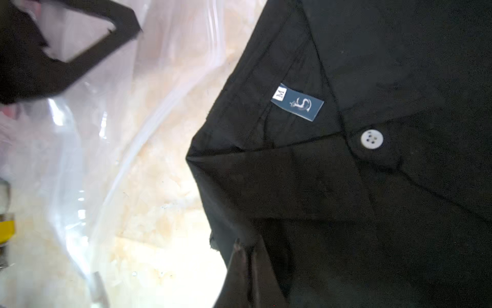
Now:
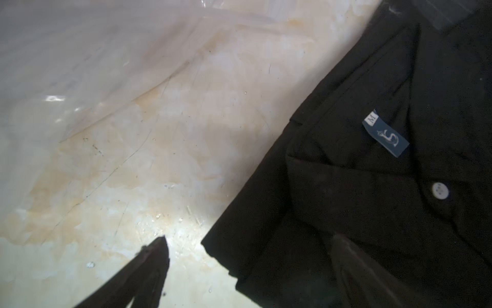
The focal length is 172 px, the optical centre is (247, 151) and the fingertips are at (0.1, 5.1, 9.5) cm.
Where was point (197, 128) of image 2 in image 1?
[171, 157]
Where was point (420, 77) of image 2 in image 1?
[321, 30]
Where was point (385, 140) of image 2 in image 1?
[298, 108]
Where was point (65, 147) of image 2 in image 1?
[111, 198]
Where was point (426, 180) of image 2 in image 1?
[352, 133]
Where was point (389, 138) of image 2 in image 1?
[301, 105]
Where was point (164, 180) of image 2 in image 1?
[161, 203]
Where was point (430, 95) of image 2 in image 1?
[340, 41]
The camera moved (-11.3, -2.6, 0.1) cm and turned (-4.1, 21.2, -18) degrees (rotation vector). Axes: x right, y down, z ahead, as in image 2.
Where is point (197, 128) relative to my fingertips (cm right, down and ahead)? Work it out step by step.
Same point in image 1: (171, 157)
Lens distortion: small
With the camera's turn undone = (171, 157) rotated by (4.1, -21.2, 18) degrees = (80, 102)
Parallax in x = 80 − 197 = -117 px
Pixels from centre = 80 − 247 = -167 px
Depth = (focal length × move right − pixels from centre × move ahead) / parallax = (172 × (-11.3) − (-167) × 0.1) / (-117) = (-1943.6 − (-16.7)) / (-117) = -1926.9 / (-117) = 16.5 cm
Right of the camera = (x − centre x) × depth / focal length = (197 − 247) × 16.5 / 172 = -4.8 cm
Down from the camera = (y − centre y) × depth / focal length = (128 − 151) × 16.5 / 172 = -2.2 cm
From the fingertips = (right, down, depth) − fingertips = (-4.8, -2.2, 16.5) − (0.1, 5.1, 9.5) = (-4.9, -7.3, 7.0) cm
Between the fingers? no
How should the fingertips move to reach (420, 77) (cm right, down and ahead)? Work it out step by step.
Same point in image 1: (321, 30)
Lens distortion: small
With the camera's turn undone = (321, 30) rotated by (4.1, -21.2, 18) degrees = (288, 44)
Parallax in x = 288 − 420 = -132 px
Pixels from centre = 288 − 247 = 41 px
Depth = (focal length × move right − pixels from centre × move ahead) / parallax = (172 × (-11.3) − 41 × 0.1) / (-132) = (-1943.6 − 4.1) / (-132) = -1947.7 / (-132) = 14.8 cm
Right of the camera ≈ 14.9 cm
Down from the camera ≈ -5.9 cm
From the fingertips = (right, down, depth) − fingertips = (14.9, -5.9, 14.8) − (0.1, 5.1, 9.5) = (14.8, -11.0, 5.3) cm
Between the fingers? no
